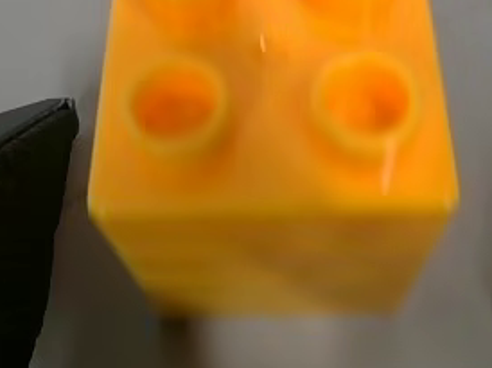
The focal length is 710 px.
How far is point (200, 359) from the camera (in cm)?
8.9
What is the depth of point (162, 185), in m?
0.06
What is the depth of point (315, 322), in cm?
9.1
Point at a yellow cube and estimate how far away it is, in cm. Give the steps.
Position in the image: (273, 175)
Endpoints: (98, 117), (446, 111)
Size in the image = √((446 − 98)² + (117 − 111)²) = 348 px
Actual size ≈ 3.3 cm
Distance = focal length × actual size ÷ size in the image = 710 × 3.3 ÷ 348 = 6.7 cm
